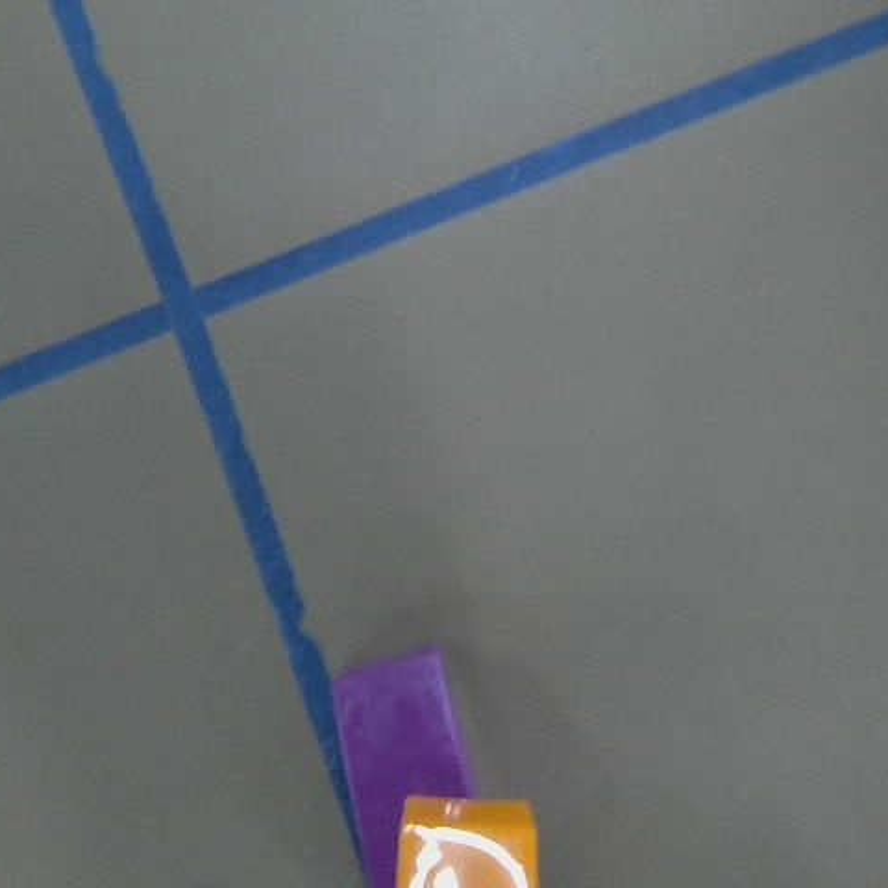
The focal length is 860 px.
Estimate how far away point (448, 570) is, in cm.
25.3
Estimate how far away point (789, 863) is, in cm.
24.3
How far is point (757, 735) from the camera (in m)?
0.246
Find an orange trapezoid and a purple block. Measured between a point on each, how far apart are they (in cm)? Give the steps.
Orange trapezoid: pixel (467, 844), depth ≈ 19.6 cm
Purple block: pixel (406, 731), depth ≈ 22.8 cm
Difference in the image plane ≈ 2.1 cm
Depth difference = 22.8 - 19.6 = 3.2 cm
Distance = √(difference in the image plane² + depth difference²) = √(2.1² + 3.2²) = 3.8 cm
